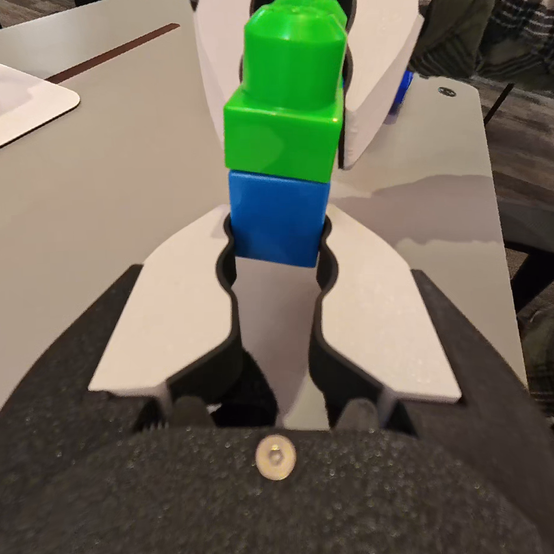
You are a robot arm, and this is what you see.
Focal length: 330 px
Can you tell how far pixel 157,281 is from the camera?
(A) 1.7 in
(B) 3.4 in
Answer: B
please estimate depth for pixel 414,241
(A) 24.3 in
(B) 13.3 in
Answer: B
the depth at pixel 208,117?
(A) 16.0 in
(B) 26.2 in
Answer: A
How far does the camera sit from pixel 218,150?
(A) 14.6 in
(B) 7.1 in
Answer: A
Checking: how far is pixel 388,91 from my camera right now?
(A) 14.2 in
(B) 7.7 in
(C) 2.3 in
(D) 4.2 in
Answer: D
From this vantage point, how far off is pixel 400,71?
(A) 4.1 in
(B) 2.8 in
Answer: A
